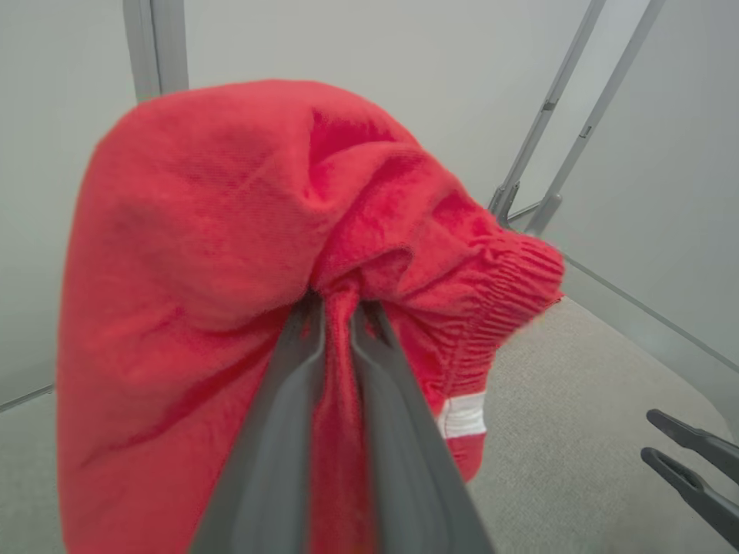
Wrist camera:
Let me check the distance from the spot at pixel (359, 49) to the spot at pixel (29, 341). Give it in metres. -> Approximately 0.69 m
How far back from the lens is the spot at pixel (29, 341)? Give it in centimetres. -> Approximately 53 cm
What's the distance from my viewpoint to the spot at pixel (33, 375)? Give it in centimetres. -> Approximately 56 cm
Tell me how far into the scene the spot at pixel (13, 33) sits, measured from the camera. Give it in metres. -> Approximately 0.33 m
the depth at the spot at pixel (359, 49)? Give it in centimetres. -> Approximately 60 cm
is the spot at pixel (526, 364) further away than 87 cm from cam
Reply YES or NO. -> NO
